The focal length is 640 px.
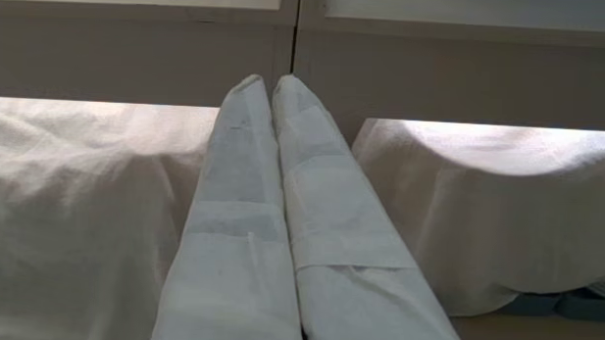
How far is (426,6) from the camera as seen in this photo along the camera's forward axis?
1.718ft

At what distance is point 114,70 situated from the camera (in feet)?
1.72

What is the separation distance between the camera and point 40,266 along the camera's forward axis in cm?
79.1

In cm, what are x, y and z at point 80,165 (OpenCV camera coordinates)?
(-27.6, -0.6, 76.7)

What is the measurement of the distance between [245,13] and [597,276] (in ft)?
1.97

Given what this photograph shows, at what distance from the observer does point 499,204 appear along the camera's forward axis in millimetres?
791

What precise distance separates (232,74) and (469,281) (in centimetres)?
46.7

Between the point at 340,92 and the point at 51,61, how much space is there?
0.25 metres

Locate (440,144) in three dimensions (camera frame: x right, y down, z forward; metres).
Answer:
(0.161, -0.031, 0.787)

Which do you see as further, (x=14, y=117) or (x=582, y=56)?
(x=14, y=117)

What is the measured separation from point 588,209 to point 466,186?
0.15 m

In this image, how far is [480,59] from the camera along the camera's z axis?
20.96 inches

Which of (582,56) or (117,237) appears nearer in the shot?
(582,56)

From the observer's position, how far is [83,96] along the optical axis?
0.54 m

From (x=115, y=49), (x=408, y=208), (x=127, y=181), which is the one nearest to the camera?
(x=115, y=49)

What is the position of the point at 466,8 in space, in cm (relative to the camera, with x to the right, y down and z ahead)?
(12.9, -13.0, 52.6)

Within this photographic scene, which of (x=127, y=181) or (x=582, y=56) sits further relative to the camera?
(x=127, y=181)

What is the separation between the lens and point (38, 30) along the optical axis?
0.49 meters

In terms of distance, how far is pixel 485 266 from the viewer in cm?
83.6

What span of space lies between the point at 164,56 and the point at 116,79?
0.05 metres

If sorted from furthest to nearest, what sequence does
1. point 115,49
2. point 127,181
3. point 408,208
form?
point 408,208 > point 127,181 > point 115,49

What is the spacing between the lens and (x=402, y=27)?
0.51 meters

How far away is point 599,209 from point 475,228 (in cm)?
14.4
